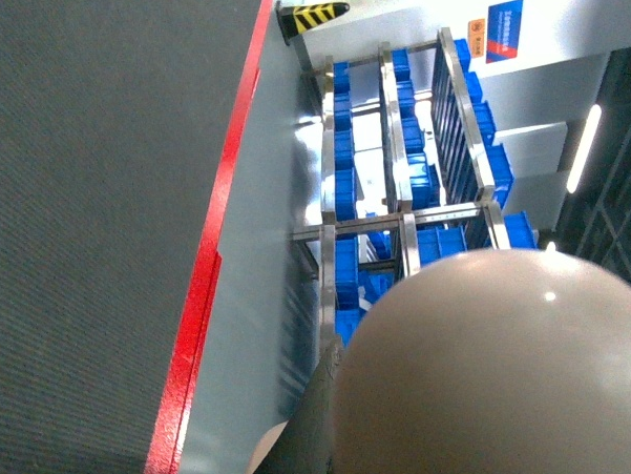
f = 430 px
Prompt: What's the depth to the spot at (57, 262) in centimeters?
Response: Roughly 19 cm from the viewpoint.

Prompt: how far apart the spot at (57, 262) and the spot at (15, 112)
I need it in centimeters.
Response: approx 7 cm

Prompt: What is the distance between the camera and the spot at (580, 294) in centimeters?
Response: About 7 cm.

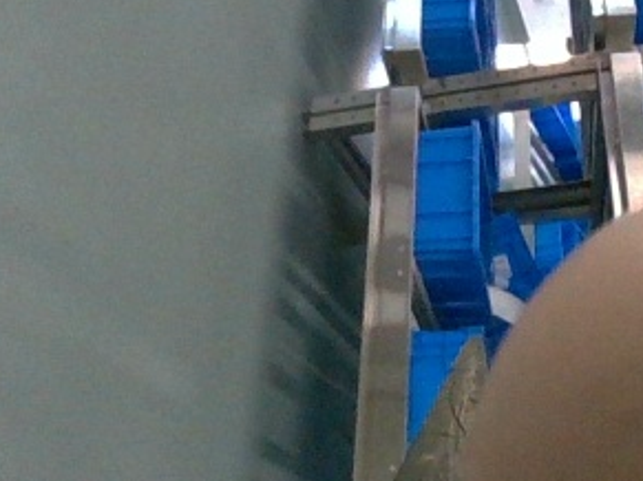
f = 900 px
Prompt: What's the depth to the spot at (606, 373) in centimeters?
Response: Roughly 7 cm from the viewpoint.

Prompt: how far apart the spot at (610, 371) and the spot at (524, 347)
I need it in centimeters.
Response: approx 1 cm

Prompt: What is the distance between the camera and the spot at (630, 449) in centimeters?
Response: About 7 cm.

